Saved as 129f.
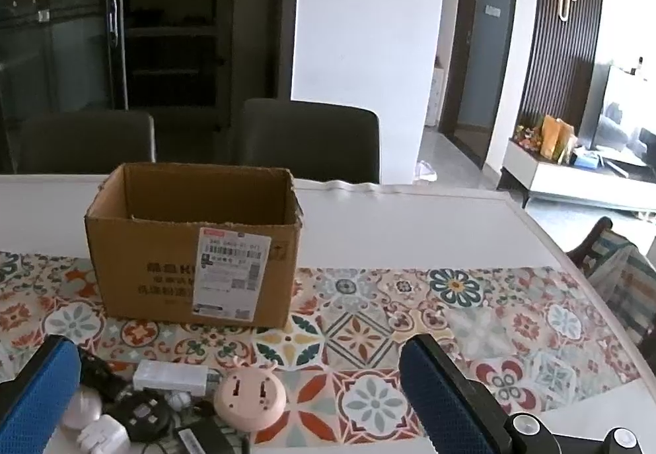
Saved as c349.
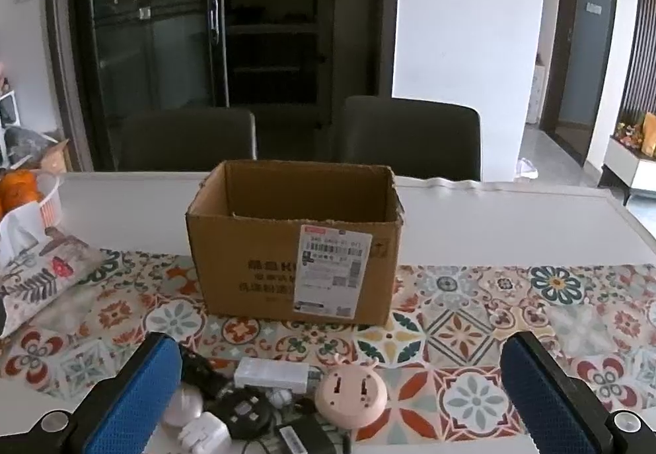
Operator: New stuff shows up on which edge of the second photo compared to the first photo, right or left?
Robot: left
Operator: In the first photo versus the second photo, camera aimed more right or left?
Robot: right
